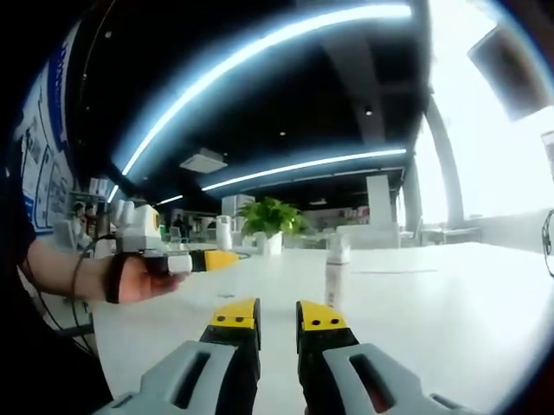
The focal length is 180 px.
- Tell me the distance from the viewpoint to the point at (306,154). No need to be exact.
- Around 3.66 m.
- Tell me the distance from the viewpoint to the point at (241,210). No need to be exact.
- Around 1.01 m.
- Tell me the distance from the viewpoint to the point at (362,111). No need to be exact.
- Around 2.35 m.
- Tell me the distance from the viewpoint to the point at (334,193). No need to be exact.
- Around 5.25 m.
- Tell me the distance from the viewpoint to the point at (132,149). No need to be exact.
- Around 2.72 m.
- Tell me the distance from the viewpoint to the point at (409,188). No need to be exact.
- Around 3.74 m.
